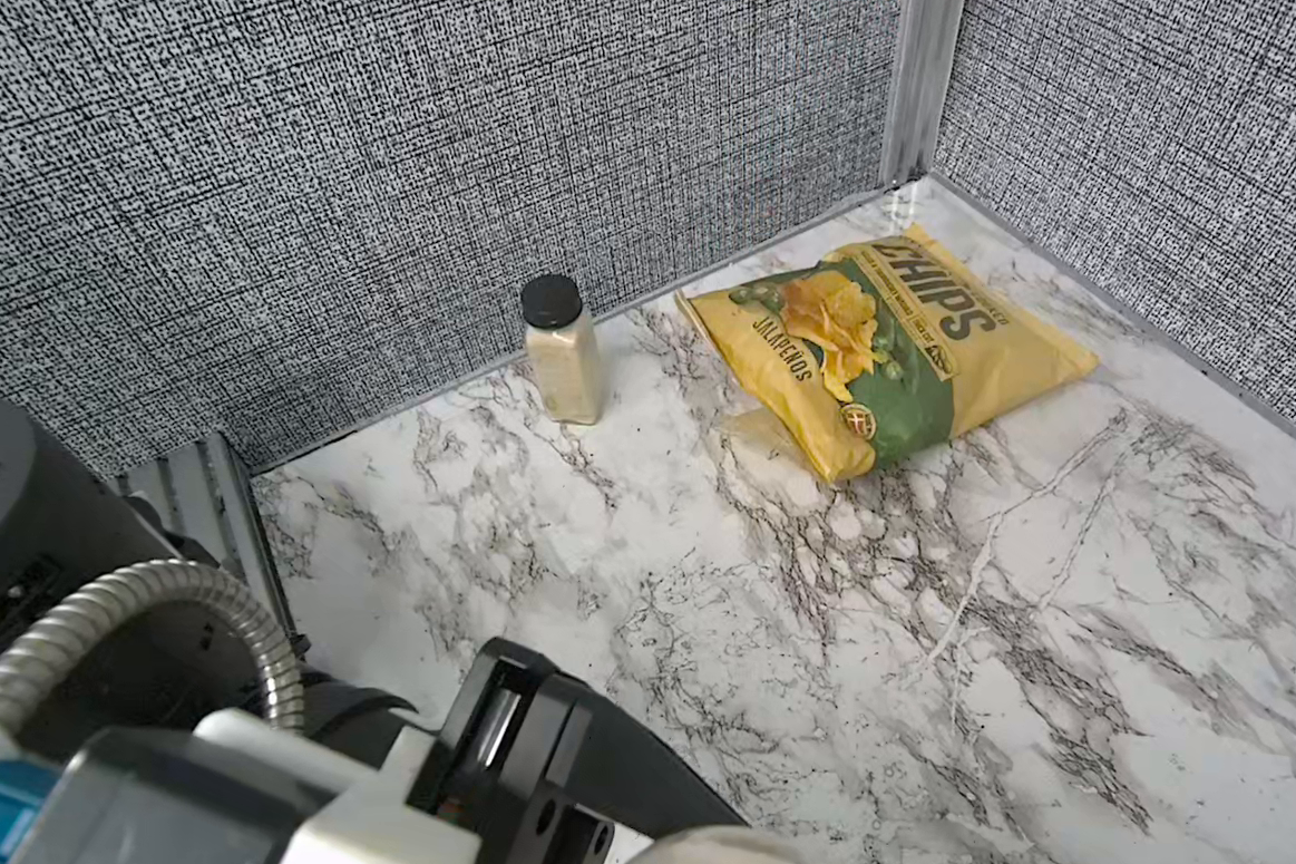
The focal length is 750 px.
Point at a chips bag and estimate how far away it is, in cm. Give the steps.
Pixel: (873, 347)
Edge pixels: (857, 243), (928, 447)
Size in pixels = sqrt((928 - 857)**2 + (447 - 243)**2) = 216 px
Actual size ~ 16.4 cm
Distance from the camera = focal length * actual size / size in pixels = 750 * 16.4 / 216 = 56.9 cm
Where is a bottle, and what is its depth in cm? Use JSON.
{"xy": [561, 328], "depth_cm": 54.3}
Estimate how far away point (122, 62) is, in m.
0.452
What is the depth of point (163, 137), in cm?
48.5
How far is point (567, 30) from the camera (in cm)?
58.1
